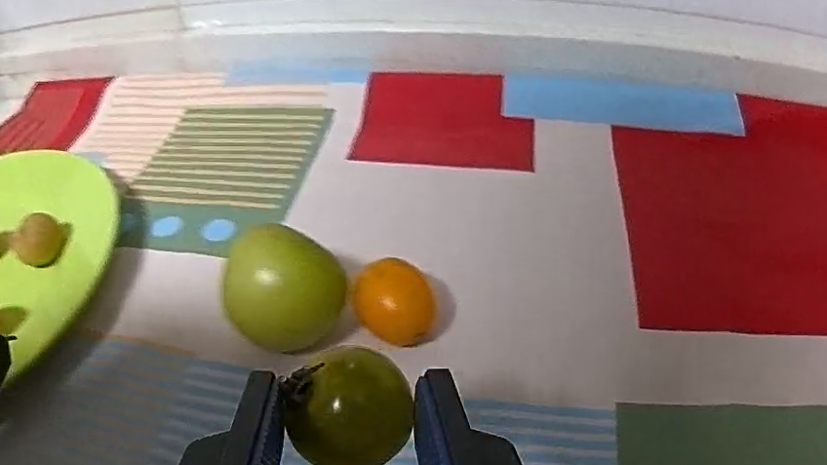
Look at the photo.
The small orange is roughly 0.032 meters across.
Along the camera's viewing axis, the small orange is 0.228 meters out.
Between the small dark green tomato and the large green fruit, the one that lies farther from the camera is the large green fruit.
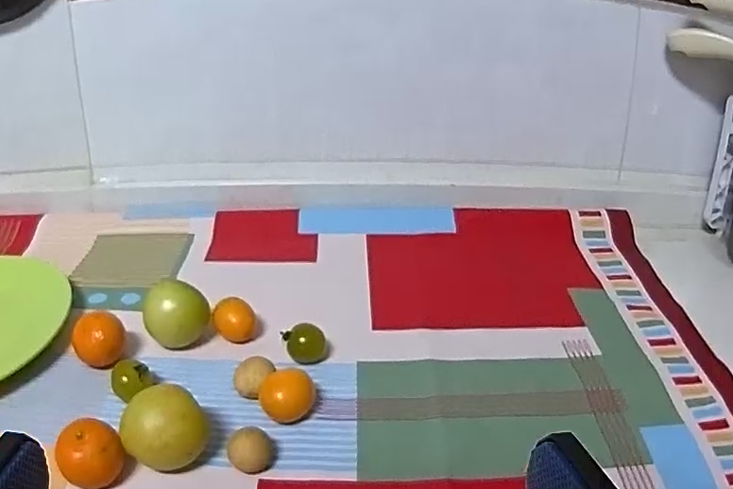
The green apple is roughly 0.050 meters across.
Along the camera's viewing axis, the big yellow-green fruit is 0.308 meters out.
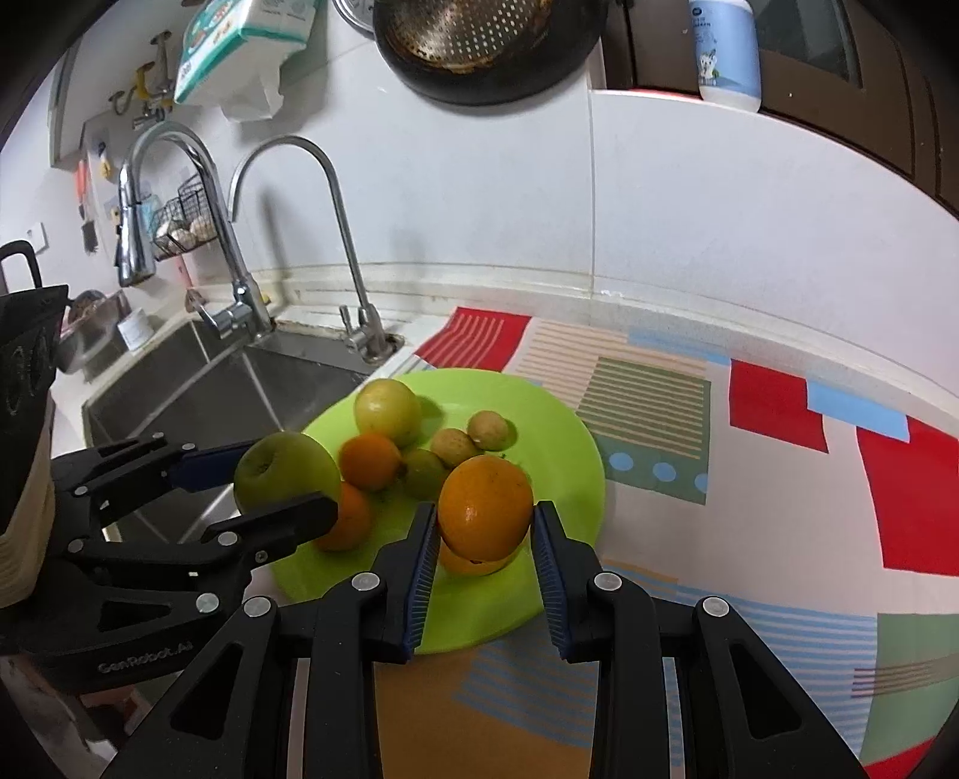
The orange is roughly 0.029 meters across.
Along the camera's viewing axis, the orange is 0.104 meters out.
